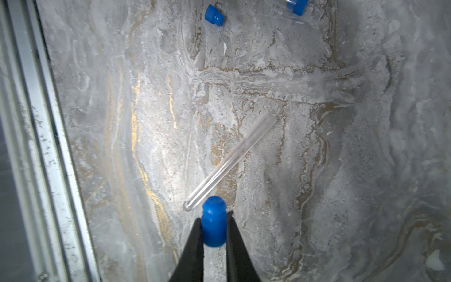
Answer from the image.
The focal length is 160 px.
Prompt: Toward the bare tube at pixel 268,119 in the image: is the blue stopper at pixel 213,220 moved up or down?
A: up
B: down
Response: A: up

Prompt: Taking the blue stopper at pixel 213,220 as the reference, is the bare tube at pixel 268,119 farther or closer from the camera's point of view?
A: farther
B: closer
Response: A: farther

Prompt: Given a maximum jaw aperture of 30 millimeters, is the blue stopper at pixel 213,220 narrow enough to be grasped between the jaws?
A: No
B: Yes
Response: B: Yes

